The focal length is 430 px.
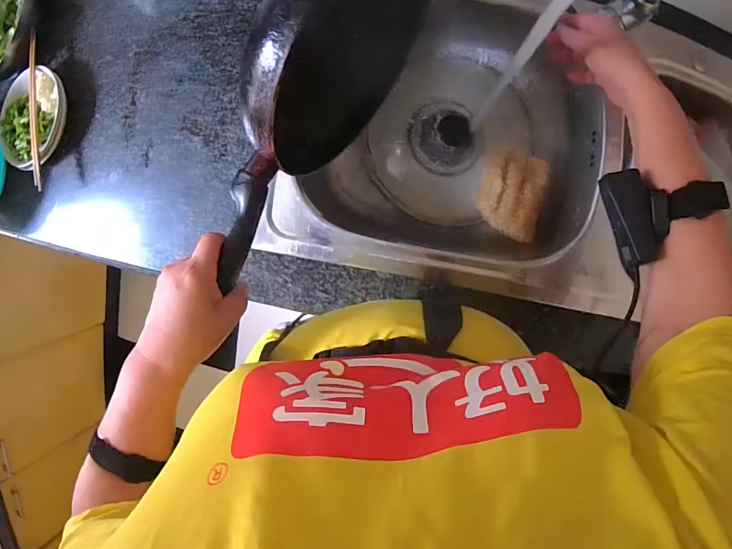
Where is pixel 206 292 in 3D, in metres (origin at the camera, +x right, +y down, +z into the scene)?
(-0.122, 0.014, 0.315)

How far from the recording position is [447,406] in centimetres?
23.6

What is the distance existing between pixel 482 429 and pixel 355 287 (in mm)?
321

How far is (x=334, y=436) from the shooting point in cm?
21.0

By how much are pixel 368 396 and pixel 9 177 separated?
78.9 cm

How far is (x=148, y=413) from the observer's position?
0.281 meters

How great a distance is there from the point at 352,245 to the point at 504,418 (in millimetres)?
328

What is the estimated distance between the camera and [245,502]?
0.575 ft

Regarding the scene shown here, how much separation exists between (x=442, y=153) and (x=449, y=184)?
0.182 feet

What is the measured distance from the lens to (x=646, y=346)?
279mm

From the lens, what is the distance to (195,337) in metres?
0.302

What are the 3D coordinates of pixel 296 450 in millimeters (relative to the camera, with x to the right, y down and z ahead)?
(-33, 88, 201)

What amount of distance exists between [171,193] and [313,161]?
0.755 feet

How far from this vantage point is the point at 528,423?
0.686 feet

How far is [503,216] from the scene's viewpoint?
55.3 centimetres

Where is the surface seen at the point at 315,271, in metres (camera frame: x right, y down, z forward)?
(-0.061, -0.003, 0.520)

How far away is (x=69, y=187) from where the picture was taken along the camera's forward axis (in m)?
0.565
